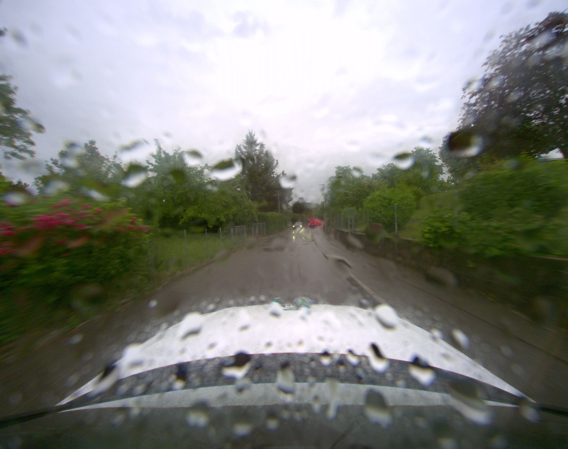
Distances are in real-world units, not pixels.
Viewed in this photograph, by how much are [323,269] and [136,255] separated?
17.0 feet

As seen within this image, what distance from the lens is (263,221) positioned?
77.6 feet

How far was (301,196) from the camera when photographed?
68343 mm

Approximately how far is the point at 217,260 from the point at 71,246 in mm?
5664

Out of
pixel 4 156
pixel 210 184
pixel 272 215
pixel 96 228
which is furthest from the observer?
pixel 272 215

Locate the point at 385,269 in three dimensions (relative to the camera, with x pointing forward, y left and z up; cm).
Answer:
(601, -276, -128)

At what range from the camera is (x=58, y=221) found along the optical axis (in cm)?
258

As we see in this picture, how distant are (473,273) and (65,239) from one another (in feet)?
21.6

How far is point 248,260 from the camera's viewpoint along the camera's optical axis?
860 centimetres

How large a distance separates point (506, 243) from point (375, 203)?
637 centimetres

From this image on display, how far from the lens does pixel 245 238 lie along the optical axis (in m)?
15.3

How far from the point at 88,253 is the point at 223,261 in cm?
504

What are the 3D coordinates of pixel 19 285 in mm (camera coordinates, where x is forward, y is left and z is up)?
(2761, 3490, -793)

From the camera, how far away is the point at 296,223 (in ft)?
149

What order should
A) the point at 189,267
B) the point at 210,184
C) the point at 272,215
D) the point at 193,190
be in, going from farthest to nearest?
1. the point at 272,215
2. the point at 210,184
3. the point at 193,190
4. the point at 189,267

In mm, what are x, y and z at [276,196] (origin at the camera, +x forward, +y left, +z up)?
(41420, 2183, 5113)

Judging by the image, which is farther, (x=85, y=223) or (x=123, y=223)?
(x=123, y=223)

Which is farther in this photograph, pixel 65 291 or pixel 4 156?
pixel 4 156

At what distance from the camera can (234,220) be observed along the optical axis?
60.2 ft

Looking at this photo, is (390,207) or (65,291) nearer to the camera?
(65,291)

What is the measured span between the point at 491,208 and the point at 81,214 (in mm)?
7285

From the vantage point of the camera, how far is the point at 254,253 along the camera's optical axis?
10273mm

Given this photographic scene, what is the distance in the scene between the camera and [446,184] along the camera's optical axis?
541 centimetres
